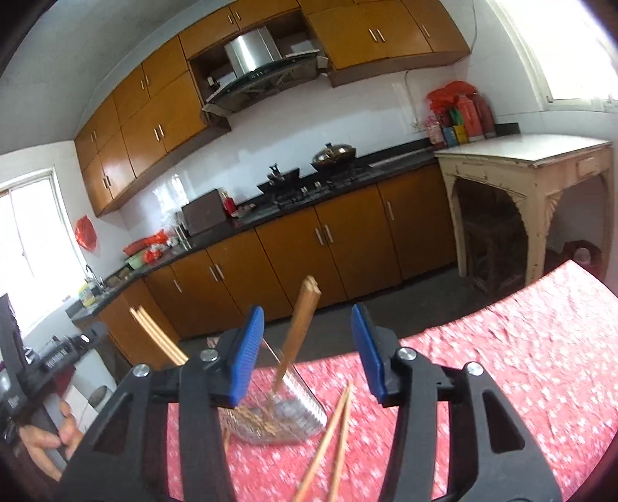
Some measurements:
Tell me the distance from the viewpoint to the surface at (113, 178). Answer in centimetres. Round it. 150 cm
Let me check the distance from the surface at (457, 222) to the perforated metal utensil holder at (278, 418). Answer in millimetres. 1343 mm
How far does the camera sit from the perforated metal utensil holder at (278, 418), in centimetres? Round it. 24 cm
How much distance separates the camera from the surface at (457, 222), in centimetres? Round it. 117 cm
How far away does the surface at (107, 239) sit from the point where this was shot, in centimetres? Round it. 178 cm
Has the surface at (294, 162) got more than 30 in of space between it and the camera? yes
